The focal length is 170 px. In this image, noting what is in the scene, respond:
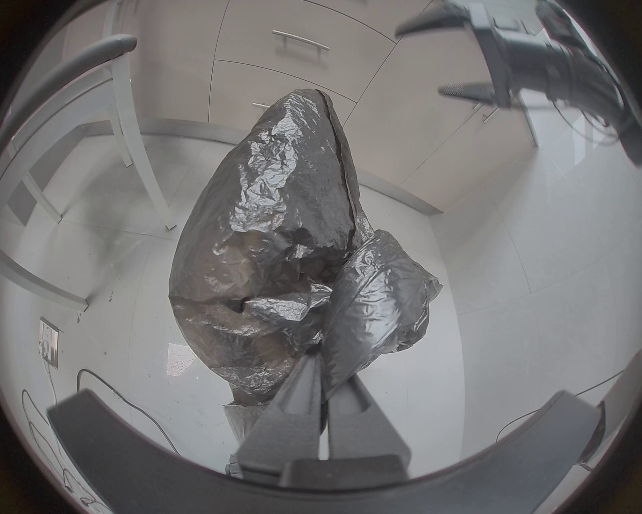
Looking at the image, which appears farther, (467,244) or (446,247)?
(446,247)

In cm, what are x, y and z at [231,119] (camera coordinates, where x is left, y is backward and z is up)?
(30.2, -44.7, 46.8)

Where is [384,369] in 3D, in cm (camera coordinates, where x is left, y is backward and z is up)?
(-20.6, -47.7, -35.8)

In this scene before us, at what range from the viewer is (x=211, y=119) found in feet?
1.419

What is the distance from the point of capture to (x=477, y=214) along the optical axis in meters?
0.697

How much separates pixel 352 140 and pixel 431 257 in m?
0.704

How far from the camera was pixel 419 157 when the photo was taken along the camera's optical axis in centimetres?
58.8

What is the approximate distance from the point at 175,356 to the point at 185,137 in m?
0.788

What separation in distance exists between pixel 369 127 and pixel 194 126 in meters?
0.662

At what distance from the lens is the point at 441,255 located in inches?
35.17

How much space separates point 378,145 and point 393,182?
0.215m

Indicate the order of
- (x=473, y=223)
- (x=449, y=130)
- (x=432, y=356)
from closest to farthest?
(x=449, y=130) → (x=432, y=356) → (x=473, y=223)

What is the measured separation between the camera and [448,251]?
85.1 cm

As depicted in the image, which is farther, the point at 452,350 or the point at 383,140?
the point at 452,350

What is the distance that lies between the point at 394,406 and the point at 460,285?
0.693 metres

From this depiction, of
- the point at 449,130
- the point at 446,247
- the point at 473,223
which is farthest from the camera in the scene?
the point at 446,247

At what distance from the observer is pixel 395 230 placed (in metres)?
0.780

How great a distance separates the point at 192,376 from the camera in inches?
10.90

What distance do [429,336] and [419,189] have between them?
0.680 m

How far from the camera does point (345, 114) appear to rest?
461 mm

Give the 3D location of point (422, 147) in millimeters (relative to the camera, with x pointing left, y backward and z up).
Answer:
(-398, -542, 430)

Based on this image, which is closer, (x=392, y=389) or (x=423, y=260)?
(x=392, y=389)

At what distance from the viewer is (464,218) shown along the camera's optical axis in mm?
764
